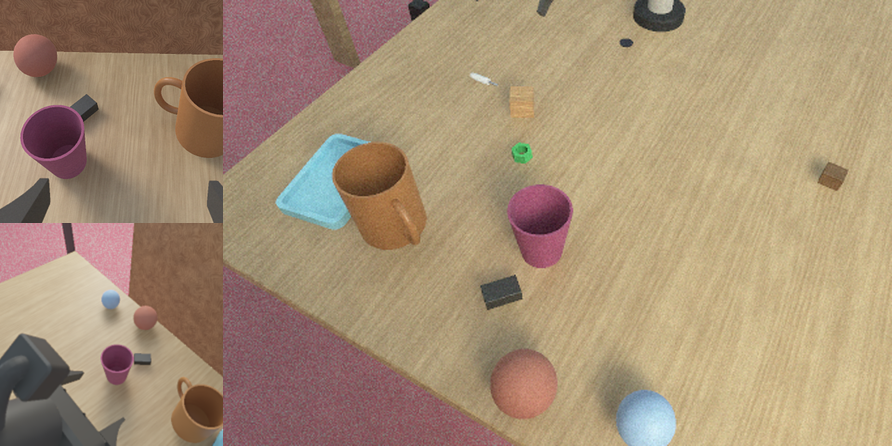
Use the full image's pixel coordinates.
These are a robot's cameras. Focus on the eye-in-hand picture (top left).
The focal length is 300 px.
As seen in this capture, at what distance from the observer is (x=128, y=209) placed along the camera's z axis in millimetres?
373

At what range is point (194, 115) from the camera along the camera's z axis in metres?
0.33

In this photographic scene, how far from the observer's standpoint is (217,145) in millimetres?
367

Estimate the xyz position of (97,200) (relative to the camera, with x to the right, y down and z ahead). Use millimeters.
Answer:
(-17, 113, 382)

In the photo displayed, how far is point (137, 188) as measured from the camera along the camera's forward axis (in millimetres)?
386

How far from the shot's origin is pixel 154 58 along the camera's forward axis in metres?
0.50

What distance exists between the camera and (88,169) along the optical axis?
40.6 cm

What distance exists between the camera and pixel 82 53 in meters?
0.53

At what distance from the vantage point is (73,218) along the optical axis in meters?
0.37

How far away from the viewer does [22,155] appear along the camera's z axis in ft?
1.41

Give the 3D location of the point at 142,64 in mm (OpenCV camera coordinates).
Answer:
(51, -78, 499)

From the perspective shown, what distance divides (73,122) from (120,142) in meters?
0.08

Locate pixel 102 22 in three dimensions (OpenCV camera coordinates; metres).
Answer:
(-0.025, -0.253, 0.861)
